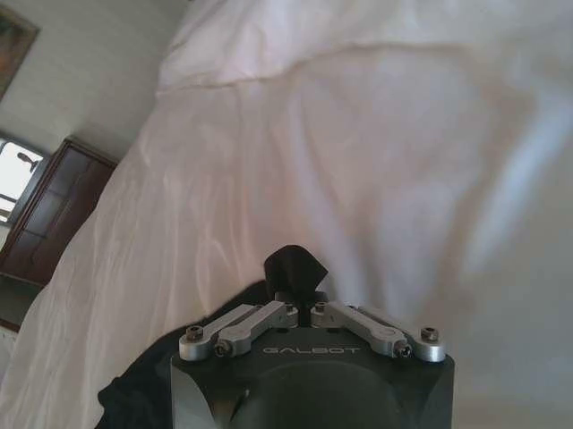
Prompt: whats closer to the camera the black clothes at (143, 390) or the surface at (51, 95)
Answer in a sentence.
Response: Out of the black clothes at (143, 390) and the surface at (51, 95), closest to the camera is the black clothes at (143, 390).

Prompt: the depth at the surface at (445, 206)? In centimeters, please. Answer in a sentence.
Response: In camera coordinates, the surface at (445, 206) has a depth of 18.8 centimetres.

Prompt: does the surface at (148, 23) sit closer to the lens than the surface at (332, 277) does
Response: No.

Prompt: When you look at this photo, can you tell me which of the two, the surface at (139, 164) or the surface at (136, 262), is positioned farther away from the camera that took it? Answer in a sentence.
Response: Between the surface at (139, 164) and the surface at (136, 262), the greater distance from the camera belongs to the surface at (139, 164).

